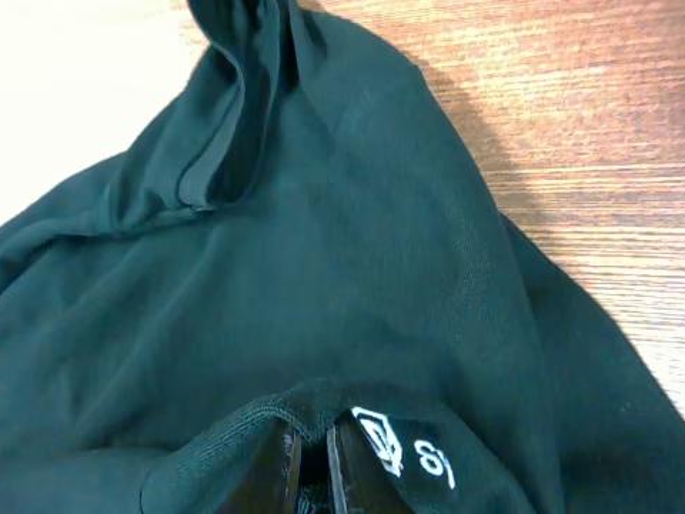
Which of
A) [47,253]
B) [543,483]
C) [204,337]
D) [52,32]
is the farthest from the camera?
[52,32]

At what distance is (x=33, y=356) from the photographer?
233 millimetres

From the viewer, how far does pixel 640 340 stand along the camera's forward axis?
177 millimetres

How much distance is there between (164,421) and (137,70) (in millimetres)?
200

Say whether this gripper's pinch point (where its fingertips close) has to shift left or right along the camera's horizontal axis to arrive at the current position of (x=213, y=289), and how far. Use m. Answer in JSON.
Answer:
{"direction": "left", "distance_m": 0.057}

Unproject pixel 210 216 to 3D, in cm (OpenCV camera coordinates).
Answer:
(-6.4, -2.0, 22.3)

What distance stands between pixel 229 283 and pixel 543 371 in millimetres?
137

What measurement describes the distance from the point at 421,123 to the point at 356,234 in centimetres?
5.2

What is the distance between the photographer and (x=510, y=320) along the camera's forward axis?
15.8 cm

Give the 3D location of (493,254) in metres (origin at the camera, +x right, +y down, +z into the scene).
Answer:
(0.052, -0.001, 0.163)

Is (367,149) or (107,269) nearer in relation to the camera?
(367,149)

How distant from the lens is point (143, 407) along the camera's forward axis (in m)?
0.214

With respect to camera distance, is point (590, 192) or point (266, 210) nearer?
point (590, 192)

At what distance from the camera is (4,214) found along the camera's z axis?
0.275 m

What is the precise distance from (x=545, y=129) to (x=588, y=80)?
27 millimetres

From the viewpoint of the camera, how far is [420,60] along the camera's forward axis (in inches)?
8.74

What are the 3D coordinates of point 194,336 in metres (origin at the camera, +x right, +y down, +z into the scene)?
(-0.069, 0.037, 0.215)

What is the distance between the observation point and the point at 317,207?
0.209 metres

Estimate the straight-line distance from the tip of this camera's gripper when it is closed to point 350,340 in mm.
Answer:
99

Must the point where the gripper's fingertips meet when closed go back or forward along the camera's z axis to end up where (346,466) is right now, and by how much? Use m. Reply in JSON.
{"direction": "back", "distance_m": 0.028}

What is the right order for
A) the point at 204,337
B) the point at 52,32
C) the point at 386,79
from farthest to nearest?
the point at 52,32 > the point at 204,337 > the point at 386,79

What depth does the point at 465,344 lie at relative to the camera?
16.5 centimetres

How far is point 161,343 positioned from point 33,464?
0.297 ft

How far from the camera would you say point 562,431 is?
0.551 ft

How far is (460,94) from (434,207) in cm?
7.1

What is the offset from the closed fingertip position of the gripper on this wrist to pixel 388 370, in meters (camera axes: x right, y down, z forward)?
(0.022, 0.010, 0.089)

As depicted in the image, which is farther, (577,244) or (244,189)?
(244,189)
